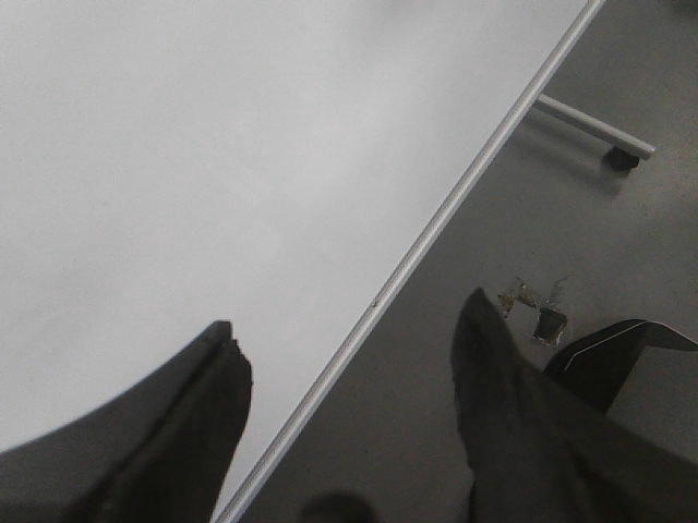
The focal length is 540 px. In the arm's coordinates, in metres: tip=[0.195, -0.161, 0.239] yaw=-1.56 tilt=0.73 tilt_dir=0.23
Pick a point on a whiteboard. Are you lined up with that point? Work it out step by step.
Whiteboard: at (251, 163)
Going straight down, the gripper lands at: (429, 434)
Offset right in the picture: about -0.088 m
Offset up in the picture: about 0.146 m
Picture right, in the arm's axes = (cos(yaw), sin(yaw)) = (cos(-1.56), sin(-1.56)) = (0.011, -1.000)
Picture up, in the arm's axes = (-sin(yaw), cos(yaw)) = (1.000, 0.011)
Move = offset right * picture right + offset up * picture up = -0.088 * (0.011, -1.000) + 0.146 * (1.000, 0.011) = (0.145, 0.090) m
Goal = tip + move = (0.195, -0.161) + (0.145, 0.090) = (0.340, -0.071) m
Length of the move = sqrt(0.145^2 + 0.090^2) = 0.171 m
Lined up (within 0.02 m)? 0.171 >= 0.02, so no
